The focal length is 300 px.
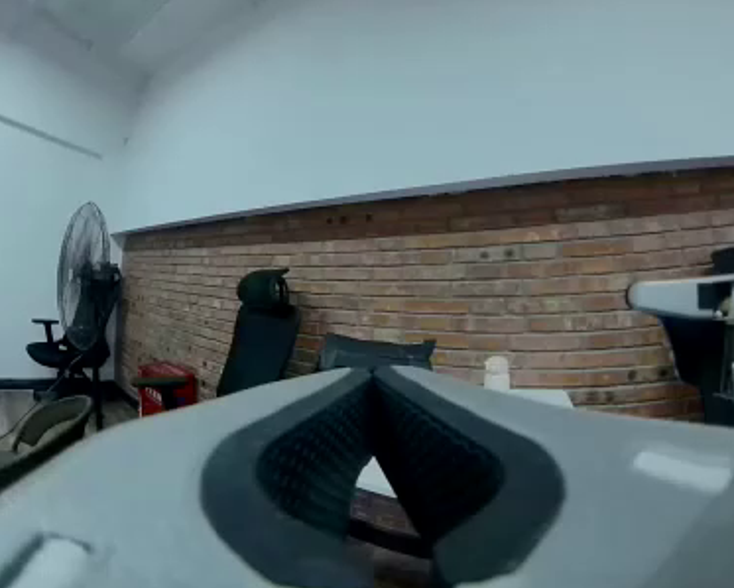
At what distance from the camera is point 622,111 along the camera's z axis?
2.001 feet

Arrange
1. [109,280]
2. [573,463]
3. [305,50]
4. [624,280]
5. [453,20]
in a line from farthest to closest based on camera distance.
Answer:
[109,280], [305,50], [453,20], [624,280], [573,463]

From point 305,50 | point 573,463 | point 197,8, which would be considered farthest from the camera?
point 197,8

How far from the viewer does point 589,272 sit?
81.4 cm

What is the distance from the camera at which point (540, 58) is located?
70.6cm

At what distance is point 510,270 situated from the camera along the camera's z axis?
92.6 cm

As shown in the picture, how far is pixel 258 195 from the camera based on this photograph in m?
1.256

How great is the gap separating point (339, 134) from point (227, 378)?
1.146m

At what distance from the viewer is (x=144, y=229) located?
1.832 m

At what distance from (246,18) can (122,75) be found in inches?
61.63

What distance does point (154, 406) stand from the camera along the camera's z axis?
151.1 cm

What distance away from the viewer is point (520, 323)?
2.997 feet

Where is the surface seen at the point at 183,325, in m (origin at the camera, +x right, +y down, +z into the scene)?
(-1.125, 0.232, 1.712)

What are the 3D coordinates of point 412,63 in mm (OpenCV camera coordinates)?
(177, -878, 916)

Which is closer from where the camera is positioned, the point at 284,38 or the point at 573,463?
the point at 573,463

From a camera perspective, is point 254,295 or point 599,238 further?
point 254,295

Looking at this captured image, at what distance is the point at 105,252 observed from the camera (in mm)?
2124

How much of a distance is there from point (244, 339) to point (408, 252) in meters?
0.772

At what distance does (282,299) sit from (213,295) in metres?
0.632

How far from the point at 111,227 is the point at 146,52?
1627mm

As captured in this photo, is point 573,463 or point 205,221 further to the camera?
point 205,221

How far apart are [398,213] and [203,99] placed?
1.606 meters

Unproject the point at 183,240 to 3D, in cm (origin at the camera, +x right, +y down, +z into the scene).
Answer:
(-120.4, -30.6, 175.8)
